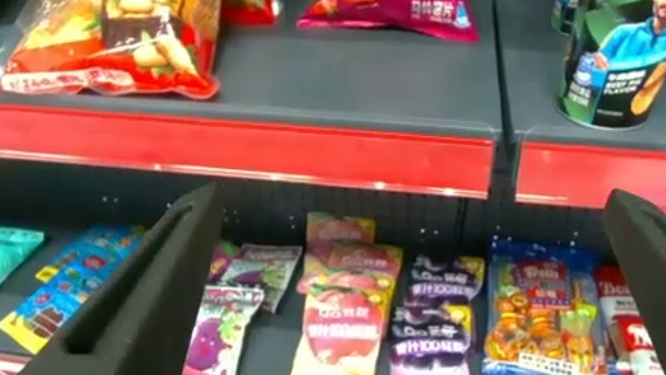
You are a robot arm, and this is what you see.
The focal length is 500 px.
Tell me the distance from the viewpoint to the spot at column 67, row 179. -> 854 millimeters.
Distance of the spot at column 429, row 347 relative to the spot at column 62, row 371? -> 614 millimeters.
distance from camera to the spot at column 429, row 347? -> 635 millimeters.
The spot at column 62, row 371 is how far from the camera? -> 74 millimeters.
